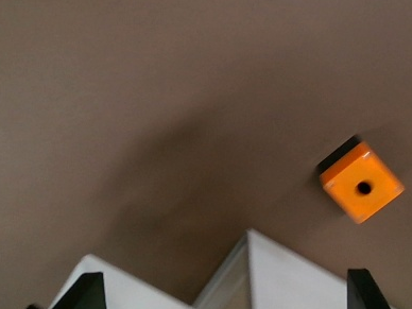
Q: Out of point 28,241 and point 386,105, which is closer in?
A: point 386,105
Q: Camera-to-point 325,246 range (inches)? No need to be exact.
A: 25
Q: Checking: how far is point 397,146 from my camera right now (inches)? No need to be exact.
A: 22
